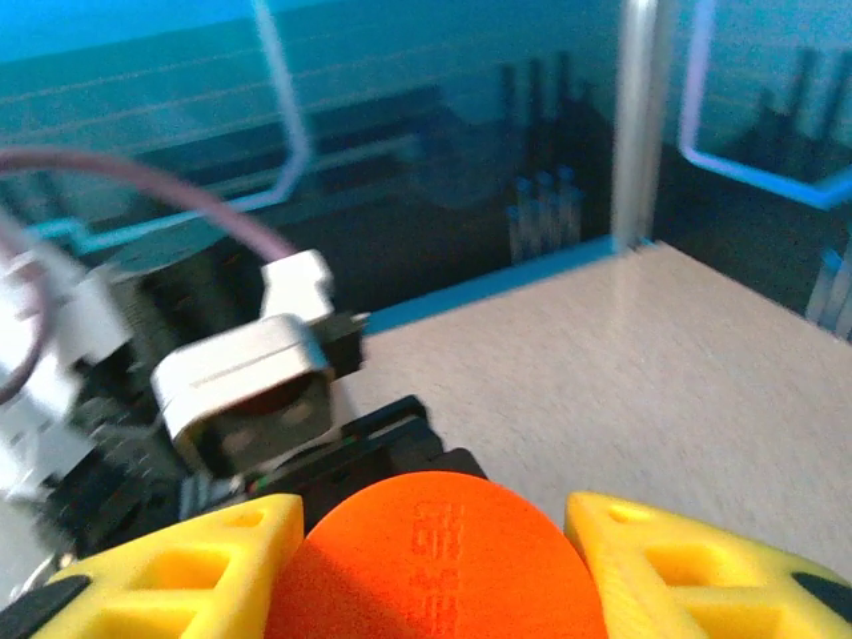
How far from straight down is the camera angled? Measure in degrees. 56
